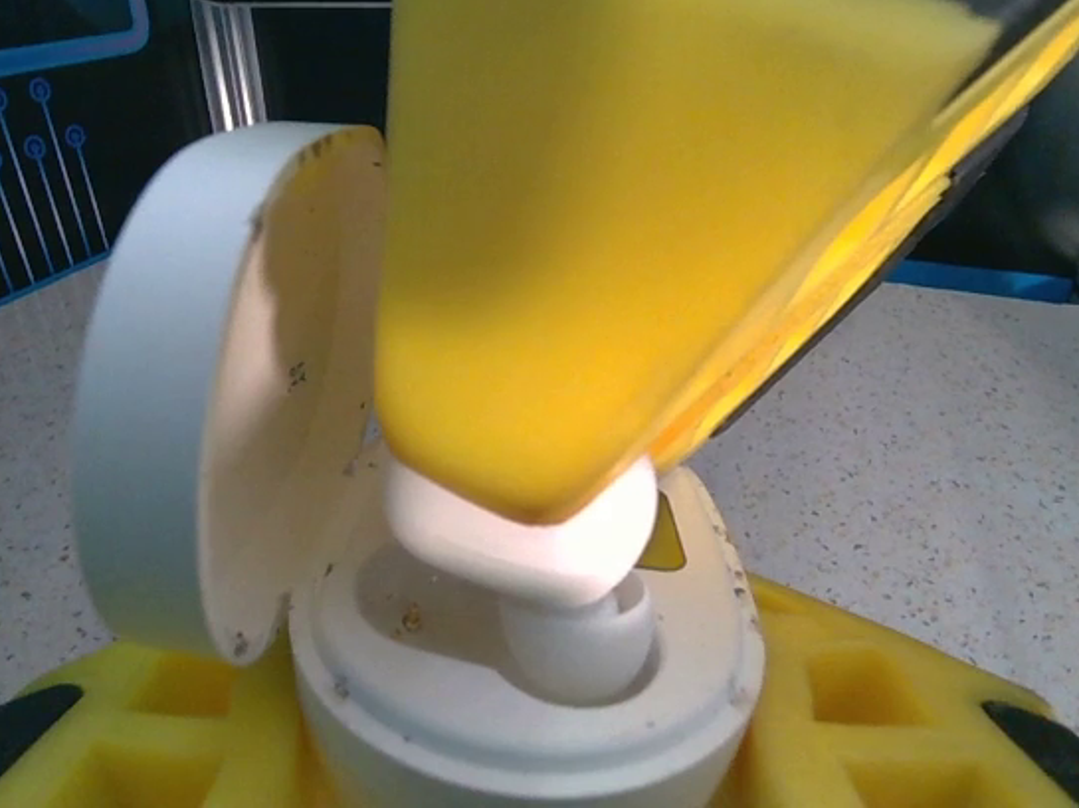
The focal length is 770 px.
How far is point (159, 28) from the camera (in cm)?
67.0
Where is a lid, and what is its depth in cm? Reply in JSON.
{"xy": [224, 387], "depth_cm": 4.5}
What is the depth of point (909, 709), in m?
0.06
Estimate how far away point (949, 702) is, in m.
0.06
